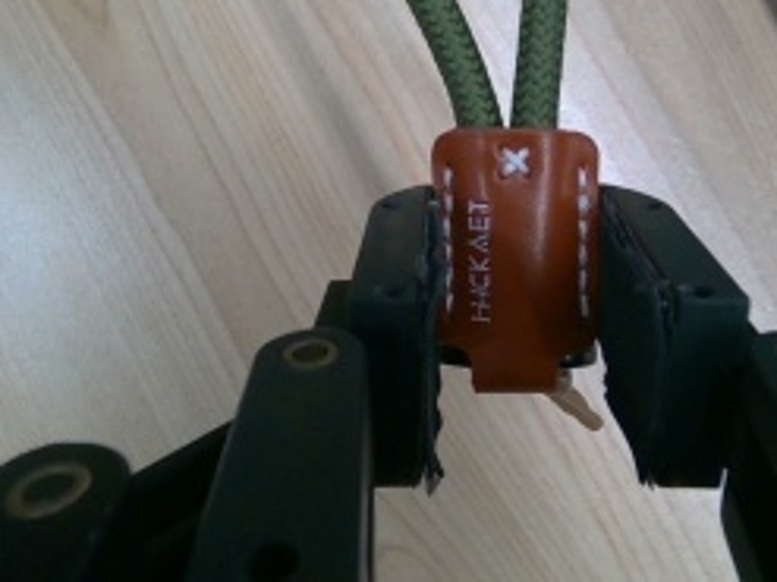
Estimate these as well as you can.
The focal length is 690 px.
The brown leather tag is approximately 1.8 cm in width.
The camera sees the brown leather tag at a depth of 8.2 cm.
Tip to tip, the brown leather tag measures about 3.2 cm.
